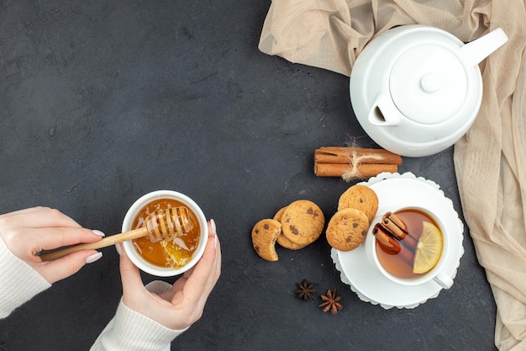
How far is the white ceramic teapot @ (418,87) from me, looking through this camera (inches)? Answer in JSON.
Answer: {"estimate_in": 34.9}
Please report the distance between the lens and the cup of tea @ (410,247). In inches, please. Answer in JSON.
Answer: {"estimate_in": 35.0}
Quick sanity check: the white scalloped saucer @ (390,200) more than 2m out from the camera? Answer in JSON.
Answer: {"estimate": false}
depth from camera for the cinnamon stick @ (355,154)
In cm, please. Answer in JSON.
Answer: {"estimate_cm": 96.4}
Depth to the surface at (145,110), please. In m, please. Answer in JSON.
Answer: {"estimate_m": 0.975}
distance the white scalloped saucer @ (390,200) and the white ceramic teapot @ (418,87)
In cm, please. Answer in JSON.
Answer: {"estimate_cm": 13.2}
